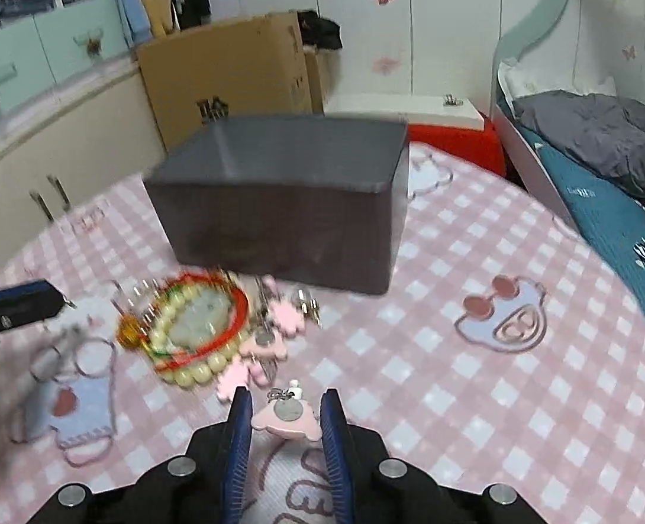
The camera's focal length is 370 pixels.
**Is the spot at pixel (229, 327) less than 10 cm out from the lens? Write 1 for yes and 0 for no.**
0

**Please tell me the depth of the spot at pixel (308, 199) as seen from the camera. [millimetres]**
The spot at pixel (308, 199) sits 169 mm from the camera.

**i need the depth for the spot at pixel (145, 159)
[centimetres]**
Relative to the camera, the spot at pixel (145, 159) sits at a depth of 103.9 cm.

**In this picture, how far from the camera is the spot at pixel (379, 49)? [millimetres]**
Relative to the camera, the spot at pixel (379, 49) sits at a depth of 1414 mm.

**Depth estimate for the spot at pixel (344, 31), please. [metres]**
In camera coordinates, the spot at pixel (344, 31) has a depth of 1.378 m.

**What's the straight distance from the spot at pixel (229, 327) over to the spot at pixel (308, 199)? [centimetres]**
As the crow flies, the spot at pixel (229, 327) to the spot at pixel (308, 199) is 7.6 cm.

